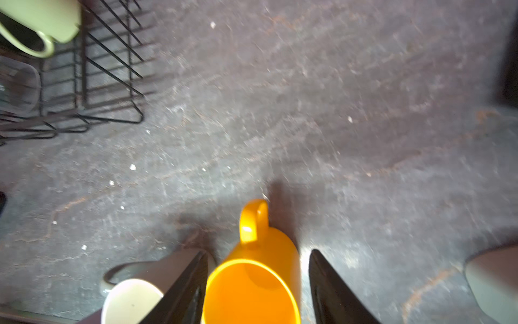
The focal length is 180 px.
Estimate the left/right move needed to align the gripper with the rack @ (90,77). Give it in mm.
left: 299 millimetres
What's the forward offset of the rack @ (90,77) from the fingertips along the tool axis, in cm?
28.6 centimetres
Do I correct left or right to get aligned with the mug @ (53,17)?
left
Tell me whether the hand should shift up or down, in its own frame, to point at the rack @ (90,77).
up
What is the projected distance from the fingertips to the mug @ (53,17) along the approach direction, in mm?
267 millimetres
